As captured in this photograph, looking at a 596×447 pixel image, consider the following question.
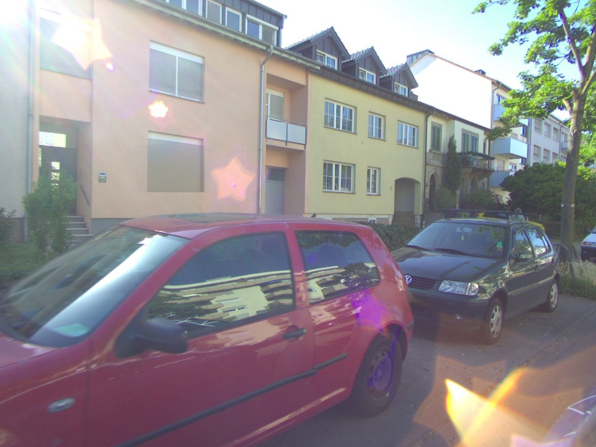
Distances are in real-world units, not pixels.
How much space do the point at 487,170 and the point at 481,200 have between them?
12.6 ft

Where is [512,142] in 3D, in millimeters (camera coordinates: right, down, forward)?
(17572, -6445, 33306)

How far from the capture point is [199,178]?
1462 centimetres

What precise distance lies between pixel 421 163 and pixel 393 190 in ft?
12.1

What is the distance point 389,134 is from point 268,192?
8.78 m

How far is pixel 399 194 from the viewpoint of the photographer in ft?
90.7

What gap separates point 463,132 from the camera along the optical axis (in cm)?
2859

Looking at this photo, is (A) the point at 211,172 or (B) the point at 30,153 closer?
(B) the point at 30,153

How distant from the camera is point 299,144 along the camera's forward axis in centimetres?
1808

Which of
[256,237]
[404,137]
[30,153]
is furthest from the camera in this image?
[404,137]

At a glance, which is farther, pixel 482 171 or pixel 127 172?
pixel 482 171

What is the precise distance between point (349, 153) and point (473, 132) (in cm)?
1414

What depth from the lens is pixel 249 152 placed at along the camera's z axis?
16.0m

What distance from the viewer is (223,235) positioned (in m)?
2.13

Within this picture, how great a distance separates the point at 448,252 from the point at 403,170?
19.9 metres

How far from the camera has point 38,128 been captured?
474 inches

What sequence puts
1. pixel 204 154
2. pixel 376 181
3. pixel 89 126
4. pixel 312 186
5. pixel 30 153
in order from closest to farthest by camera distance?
pixel 30 153
pixel 89 126
pixel 204 154
pixel 312 186
pixel 376 181

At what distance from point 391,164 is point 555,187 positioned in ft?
36.9

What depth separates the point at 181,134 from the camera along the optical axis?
45.3 ft

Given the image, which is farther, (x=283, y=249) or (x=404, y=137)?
(x=404, y=137)

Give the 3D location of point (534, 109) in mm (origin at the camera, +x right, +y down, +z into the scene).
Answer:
(5959, -2768, 10269)

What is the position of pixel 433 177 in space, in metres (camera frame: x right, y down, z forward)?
(9.49, -3.11, 28.27)

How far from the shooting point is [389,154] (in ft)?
75.8
